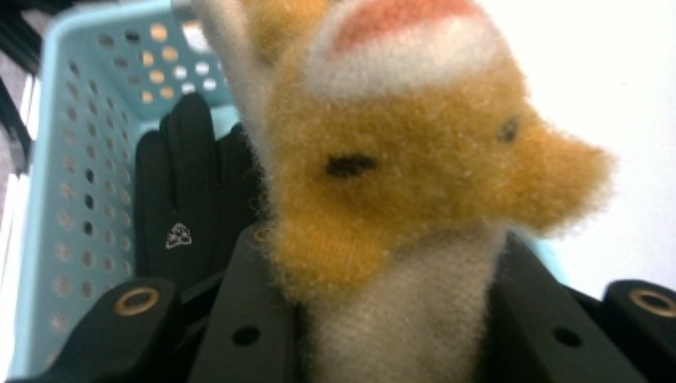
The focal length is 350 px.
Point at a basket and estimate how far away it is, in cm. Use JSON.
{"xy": [72, 184], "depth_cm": 16.7}
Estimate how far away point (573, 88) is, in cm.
28.0
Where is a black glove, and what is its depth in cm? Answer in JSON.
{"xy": [185, 208], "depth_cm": 19.3}
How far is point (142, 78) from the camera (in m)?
0.223
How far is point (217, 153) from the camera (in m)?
0.215
